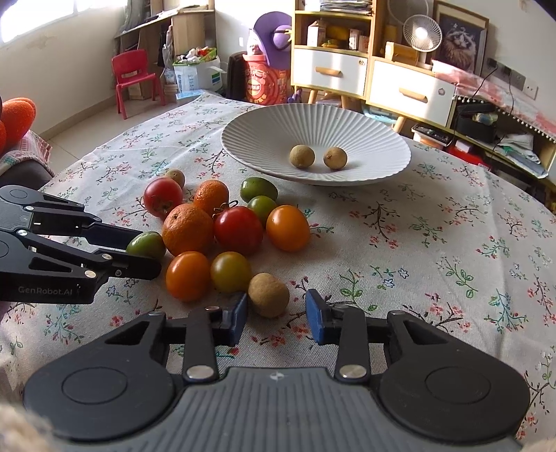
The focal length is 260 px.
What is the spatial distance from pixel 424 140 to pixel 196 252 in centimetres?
112.6

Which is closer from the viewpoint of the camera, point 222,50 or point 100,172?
point 100,172

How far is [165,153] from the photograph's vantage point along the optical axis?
317 mm

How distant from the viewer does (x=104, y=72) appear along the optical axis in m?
1.580

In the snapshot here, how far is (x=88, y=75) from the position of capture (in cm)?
147.0

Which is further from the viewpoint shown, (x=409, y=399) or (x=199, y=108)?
(x=199, y=108)

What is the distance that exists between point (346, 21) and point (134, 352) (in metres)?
1.356

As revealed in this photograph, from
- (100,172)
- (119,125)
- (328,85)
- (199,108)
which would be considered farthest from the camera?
(119,125)

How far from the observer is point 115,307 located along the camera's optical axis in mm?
158

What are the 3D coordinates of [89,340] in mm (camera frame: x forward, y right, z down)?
(137, -131, 73)

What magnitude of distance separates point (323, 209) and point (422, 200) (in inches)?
4.55

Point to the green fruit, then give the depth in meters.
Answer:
[146, 244], 0.174 meters

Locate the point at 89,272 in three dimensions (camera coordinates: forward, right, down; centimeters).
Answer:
(11.1, -10.0, 1.9)

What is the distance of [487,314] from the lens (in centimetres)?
14.0

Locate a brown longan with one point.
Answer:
[268,295]

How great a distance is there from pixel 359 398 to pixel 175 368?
119mm

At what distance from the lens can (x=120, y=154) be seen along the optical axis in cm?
32.9

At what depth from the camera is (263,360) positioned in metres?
0.136

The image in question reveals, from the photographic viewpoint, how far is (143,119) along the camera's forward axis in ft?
4.531
